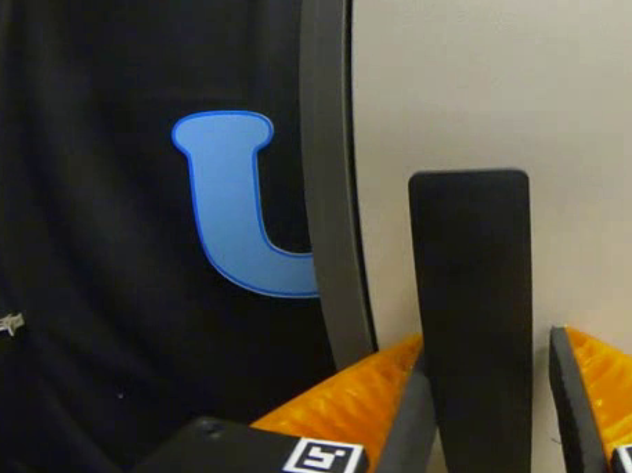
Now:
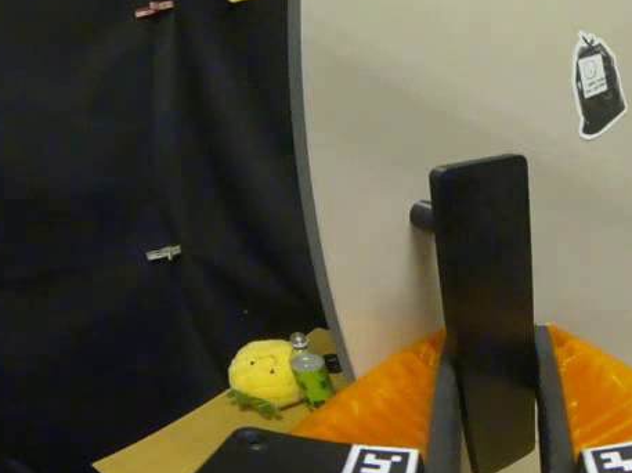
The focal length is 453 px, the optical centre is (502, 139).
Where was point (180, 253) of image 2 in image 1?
[24, 325]
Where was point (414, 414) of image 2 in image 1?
on the gripper
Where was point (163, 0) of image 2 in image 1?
out of view
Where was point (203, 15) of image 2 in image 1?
out of view
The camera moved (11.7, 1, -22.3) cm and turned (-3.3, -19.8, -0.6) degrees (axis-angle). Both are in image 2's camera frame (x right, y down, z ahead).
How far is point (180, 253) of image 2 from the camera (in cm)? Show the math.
Same point in image 1: (24, 325)
Lens distortion: too large to triangulate
Depth by eye: about 81.3 cm
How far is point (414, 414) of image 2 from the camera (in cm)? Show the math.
Same point in image 1: it moves with the camera, so can't triangulate
Depth by eye: about 9.2 cm
